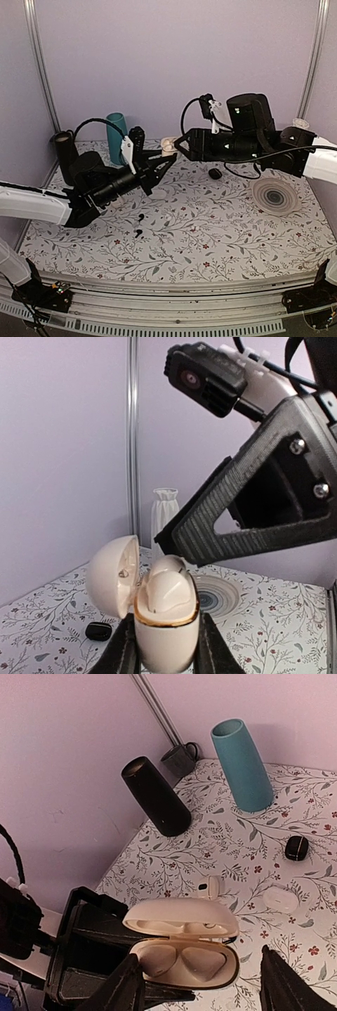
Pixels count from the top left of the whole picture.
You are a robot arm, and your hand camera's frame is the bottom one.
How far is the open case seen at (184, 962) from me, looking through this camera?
I'd say 4 inches.
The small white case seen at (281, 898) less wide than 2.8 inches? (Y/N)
Y
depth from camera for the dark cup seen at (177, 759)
Roughly 30 inches from the viewpoint.
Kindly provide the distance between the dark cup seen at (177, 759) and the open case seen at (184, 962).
Around 29 inches, point to point.
